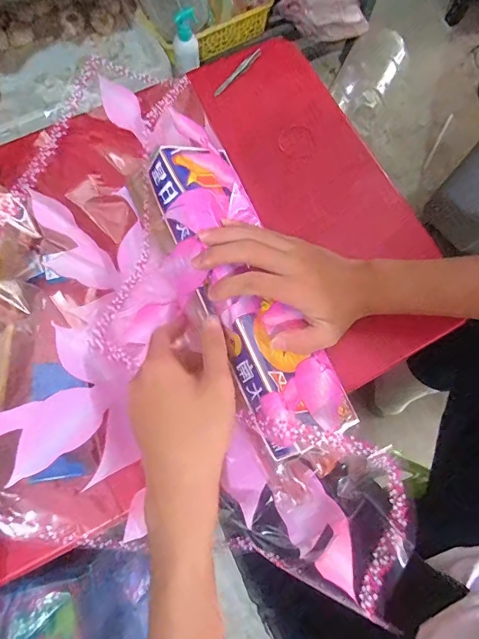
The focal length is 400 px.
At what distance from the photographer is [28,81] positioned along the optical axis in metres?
0.897

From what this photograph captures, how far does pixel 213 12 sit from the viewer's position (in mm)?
922

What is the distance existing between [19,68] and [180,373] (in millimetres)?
970

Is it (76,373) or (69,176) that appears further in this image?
(69,176)

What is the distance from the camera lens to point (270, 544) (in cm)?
40.2

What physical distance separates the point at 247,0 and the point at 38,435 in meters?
1.050

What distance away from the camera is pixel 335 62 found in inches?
43.54

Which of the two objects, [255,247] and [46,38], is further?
[46,38]

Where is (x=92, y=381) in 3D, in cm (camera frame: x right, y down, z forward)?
(-13.7, 5.7, 37.6)

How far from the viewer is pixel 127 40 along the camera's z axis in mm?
943

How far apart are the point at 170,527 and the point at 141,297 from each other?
235 mm

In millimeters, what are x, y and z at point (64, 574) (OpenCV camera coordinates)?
(-247, 360, 570)

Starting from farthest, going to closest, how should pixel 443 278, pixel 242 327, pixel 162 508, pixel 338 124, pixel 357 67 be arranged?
pixel 357 67 > pixel 338 124 > pixel 443 278 > pixel 242 327 > pixel 162 508

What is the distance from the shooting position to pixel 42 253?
394 mm

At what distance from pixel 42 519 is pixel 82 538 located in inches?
1.41

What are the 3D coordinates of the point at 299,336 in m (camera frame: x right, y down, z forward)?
(0.053, 0.015, 0.359)

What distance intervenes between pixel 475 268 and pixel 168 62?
0.810 meters

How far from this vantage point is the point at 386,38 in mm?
1036

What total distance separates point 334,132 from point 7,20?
2.926ft

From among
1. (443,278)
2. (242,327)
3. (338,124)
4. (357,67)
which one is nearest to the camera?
(242,327)

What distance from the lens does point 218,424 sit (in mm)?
289

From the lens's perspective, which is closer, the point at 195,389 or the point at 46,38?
the point at 195,389

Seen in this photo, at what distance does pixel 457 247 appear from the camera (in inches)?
38.47
